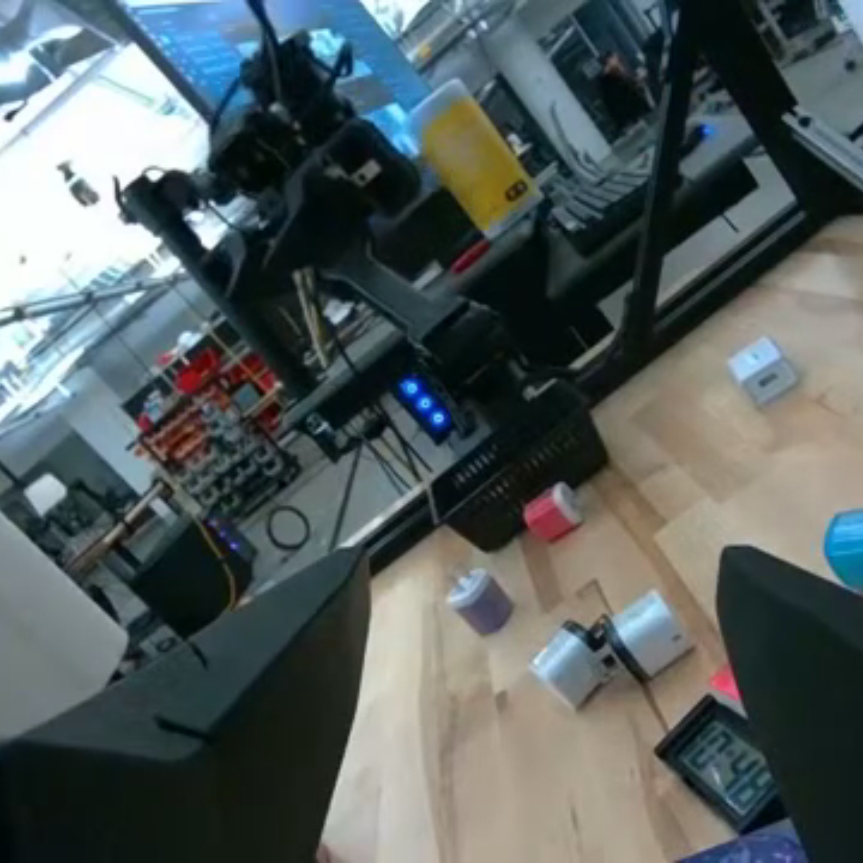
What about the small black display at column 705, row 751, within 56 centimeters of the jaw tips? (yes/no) Yes.
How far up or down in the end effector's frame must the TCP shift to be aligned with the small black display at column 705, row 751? 16.4 centimeters down.
